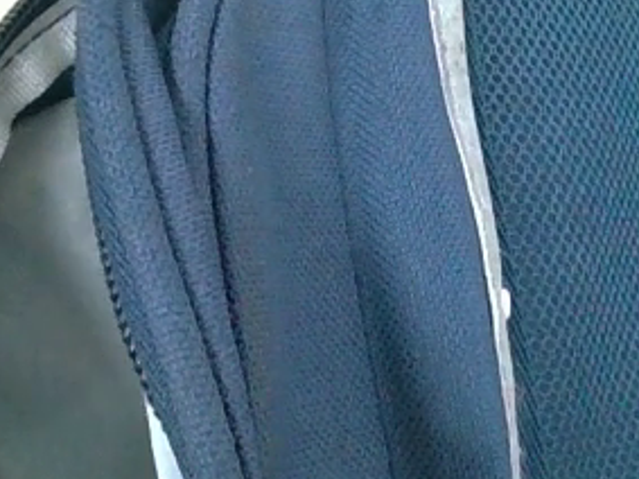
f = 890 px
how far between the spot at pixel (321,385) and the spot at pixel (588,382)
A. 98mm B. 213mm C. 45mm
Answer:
C
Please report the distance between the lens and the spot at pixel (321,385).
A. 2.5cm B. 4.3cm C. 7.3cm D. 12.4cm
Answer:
D
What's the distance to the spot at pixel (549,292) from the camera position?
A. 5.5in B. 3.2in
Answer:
A
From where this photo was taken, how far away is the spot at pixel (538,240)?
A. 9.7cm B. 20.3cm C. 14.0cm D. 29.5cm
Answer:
C
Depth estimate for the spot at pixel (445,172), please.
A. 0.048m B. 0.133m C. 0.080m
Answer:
B
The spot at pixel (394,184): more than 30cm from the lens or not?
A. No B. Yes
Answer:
A
